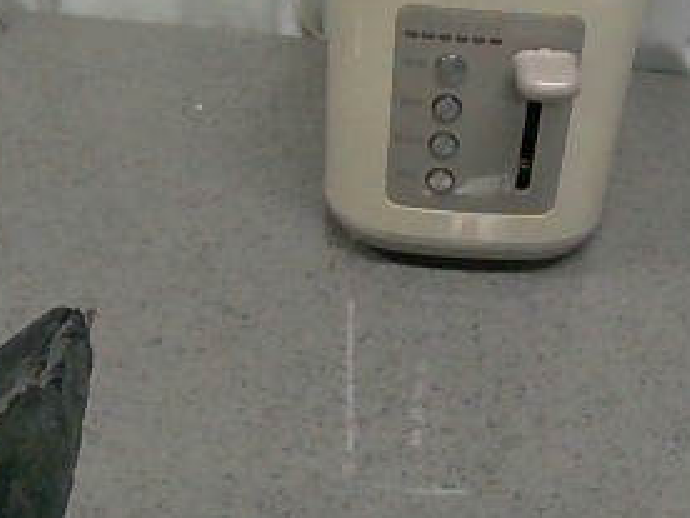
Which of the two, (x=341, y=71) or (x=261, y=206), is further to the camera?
(x=261, y=206)

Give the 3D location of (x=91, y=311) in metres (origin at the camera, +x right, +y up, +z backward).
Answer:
(-0.124, -0.025, -0.504)

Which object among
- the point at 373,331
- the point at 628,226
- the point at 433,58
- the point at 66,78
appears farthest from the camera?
the point at 66,78

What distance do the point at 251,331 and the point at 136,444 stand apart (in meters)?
0.082

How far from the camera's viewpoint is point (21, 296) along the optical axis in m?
0.513

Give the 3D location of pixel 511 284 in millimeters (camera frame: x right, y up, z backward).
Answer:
(88, -13, -526)

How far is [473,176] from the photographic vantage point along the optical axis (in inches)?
18.96

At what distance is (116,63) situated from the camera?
2.324 ft

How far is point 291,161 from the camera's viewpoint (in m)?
0.611

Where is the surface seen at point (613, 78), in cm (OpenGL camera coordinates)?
(12.5, 8.3, -45.3)

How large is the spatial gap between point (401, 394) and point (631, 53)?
190 mm

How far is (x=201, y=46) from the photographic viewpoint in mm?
731

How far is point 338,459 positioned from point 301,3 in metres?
0.403

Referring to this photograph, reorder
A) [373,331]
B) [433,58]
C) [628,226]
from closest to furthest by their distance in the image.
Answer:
[433,58], [373,331], [628,226]

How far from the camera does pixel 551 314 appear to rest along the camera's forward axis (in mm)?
508

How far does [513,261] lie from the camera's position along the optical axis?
53.7cm

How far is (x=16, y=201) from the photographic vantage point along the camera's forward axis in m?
0.577

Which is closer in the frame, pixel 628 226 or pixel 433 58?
pixel 433 58

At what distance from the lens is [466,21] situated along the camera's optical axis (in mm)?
428

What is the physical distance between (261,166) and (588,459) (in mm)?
270

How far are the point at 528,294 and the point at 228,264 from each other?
0.158 meters

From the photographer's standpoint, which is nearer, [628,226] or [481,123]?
[481,123]

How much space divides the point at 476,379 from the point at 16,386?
1.308 ft
